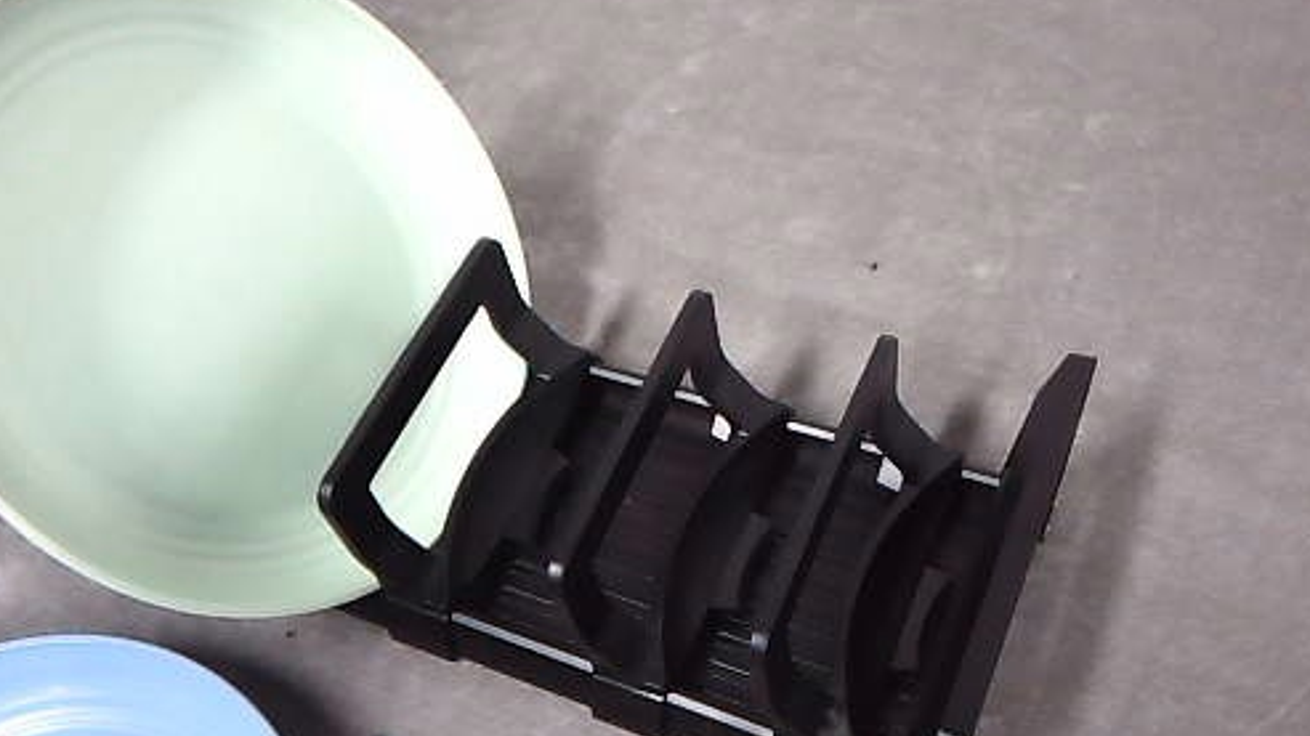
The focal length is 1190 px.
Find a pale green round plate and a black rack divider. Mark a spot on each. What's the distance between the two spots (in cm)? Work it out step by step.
Pale green round plate: at (182, 197), depth ≈ 36.9 cm
Black rack divider: at (729, 572), depth ≈ 37.1 cm
Offset in the image plane ≈ 20.4 cm
Depth offset = 37.1 - 36.9 = 0.2 cm
Distance = √(offset in the image plane² + depth offset²) = √(20.4² + 0.2²) = 20.4 cm
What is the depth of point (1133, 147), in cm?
45.7
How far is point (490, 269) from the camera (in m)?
0.378
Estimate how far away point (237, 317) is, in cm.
37.7
